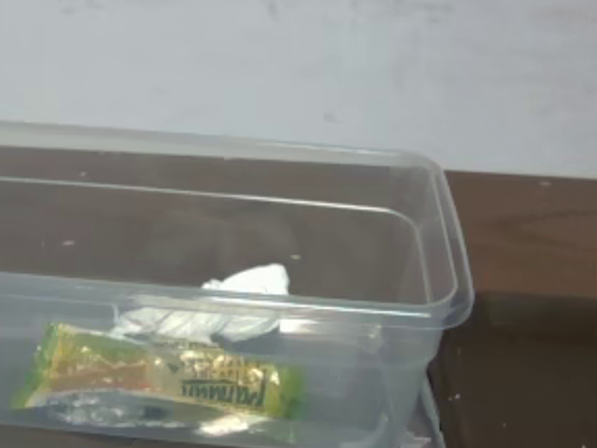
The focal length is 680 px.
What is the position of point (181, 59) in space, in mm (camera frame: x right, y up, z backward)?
(-101, 139, -577)

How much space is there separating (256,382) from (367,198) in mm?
127

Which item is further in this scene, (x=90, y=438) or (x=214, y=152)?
(x=214, y=152)

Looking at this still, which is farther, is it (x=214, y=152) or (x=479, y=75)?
(x=479, y=75)

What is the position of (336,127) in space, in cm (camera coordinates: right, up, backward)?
(3.2, 8.4, -60.5)

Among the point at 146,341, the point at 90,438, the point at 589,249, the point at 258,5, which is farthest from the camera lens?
the point at 258,5

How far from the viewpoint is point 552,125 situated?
0.604m

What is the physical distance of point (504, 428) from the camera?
33.6 cm

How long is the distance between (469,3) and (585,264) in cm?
22.6

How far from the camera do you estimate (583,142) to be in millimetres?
612

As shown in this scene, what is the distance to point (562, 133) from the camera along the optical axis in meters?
0.607

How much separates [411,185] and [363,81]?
257 millimetres

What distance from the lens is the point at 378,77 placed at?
58.4 centimetres

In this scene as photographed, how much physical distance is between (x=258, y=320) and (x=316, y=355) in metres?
0.031

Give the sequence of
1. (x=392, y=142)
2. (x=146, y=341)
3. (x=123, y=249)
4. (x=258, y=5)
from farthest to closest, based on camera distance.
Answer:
1. (x=392, y=142)
2. (x=258, y=5)
3. (x=123, y=249)
4. (x=146, y=341)

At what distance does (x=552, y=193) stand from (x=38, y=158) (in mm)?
421

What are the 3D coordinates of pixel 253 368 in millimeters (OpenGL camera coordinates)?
(-19, -60, -279)

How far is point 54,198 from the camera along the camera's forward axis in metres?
0.384

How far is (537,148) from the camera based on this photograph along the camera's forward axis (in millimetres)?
615

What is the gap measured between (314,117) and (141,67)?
155mm

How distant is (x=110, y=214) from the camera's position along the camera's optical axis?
1.268 feet

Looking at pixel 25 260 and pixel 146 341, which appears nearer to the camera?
pixel 146 341

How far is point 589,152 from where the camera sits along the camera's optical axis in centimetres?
61.6
